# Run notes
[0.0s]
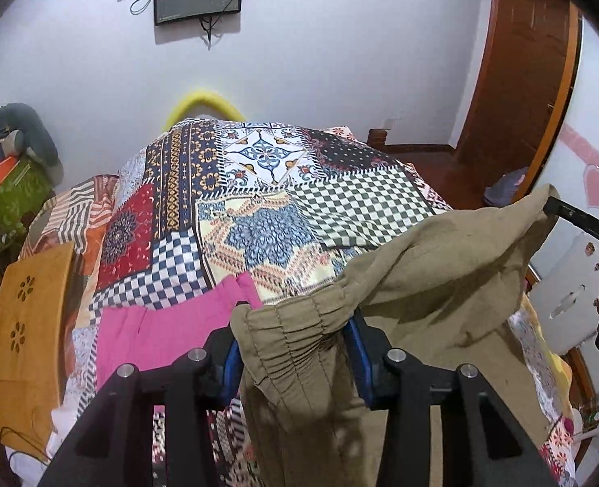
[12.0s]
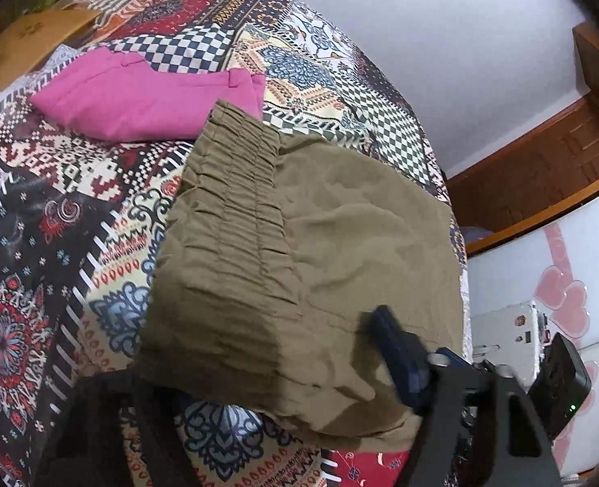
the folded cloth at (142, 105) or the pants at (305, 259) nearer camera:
the pants
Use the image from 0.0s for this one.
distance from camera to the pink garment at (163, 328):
30 centimeters
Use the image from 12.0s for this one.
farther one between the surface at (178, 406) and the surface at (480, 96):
the surface at (480, 96)
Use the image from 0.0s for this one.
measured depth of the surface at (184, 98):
101 centimeters
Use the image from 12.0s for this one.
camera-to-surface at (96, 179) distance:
13 centimeters
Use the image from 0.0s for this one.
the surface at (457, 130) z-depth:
178 centimeters
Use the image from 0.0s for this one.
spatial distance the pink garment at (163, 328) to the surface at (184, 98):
117 centimeters
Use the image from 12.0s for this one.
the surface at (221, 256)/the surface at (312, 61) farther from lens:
the surface at (312, 61)
